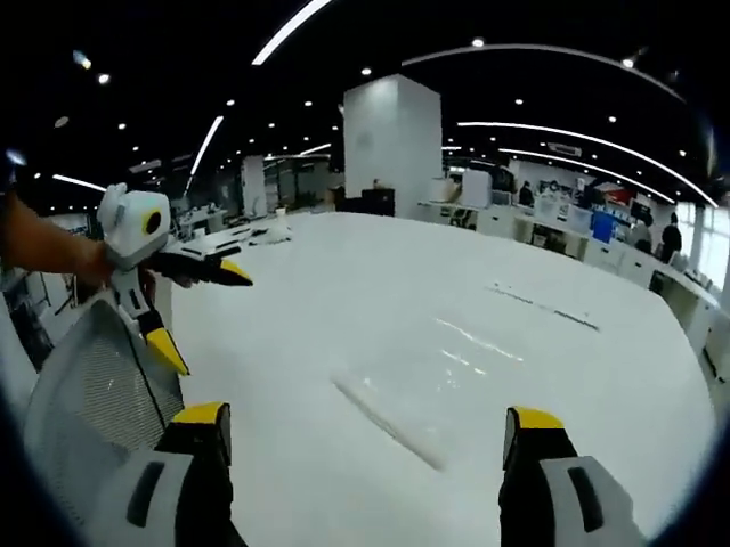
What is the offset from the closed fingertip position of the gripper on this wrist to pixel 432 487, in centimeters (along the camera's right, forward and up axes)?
(4.5, 2.0, -11.0)

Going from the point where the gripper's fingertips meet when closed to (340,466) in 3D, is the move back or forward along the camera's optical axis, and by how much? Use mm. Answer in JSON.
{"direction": "forward", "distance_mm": 44}

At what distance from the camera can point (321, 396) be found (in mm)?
251

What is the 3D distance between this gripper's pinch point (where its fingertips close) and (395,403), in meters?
0.131

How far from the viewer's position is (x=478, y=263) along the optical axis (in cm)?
64.3

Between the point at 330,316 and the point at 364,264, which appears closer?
the point at 330,316

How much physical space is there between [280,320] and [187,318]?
0.712ft

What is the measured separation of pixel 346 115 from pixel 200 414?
3.644 m

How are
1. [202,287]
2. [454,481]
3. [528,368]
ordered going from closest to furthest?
[454,481]
[528,368]
[202,287]

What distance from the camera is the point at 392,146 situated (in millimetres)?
2504

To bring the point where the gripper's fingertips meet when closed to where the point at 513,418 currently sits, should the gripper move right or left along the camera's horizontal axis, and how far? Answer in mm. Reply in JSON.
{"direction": "right", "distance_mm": 55}

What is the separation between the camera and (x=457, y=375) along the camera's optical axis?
0.894 feet

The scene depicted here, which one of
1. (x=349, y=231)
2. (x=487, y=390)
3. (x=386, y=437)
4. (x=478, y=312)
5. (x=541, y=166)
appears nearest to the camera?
(x=386, y=437)

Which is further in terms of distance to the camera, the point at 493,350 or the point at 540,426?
the point at 493,350

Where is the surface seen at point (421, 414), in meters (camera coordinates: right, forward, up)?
(0.058, 0.224, -0.128)

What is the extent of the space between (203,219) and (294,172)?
273.2cm

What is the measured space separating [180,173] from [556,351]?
679.2cm

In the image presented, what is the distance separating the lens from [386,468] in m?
0.170

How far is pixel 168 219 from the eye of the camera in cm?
18.8

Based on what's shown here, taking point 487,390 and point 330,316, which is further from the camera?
point 330,316

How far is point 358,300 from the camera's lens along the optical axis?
1.499 feet

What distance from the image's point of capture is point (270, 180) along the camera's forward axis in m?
5.345

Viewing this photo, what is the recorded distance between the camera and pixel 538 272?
0.592m

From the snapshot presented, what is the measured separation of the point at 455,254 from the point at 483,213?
1.825 m

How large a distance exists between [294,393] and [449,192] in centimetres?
276.3

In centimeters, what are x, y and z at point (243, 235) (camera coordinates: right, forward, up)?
(-63.5, 110.6, 29.4)

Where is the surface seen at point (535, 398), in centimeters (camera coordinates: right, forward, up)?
(20.5, 21.7, -12.9)
